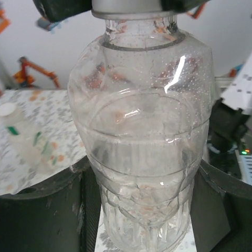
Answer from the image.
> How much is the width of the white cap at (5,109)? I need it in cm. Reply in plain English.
That'd be about 3.6 cm.
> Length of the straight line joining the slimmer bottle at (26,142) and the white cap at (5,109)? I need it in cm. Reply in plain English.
That's roughly 7.9 cm.
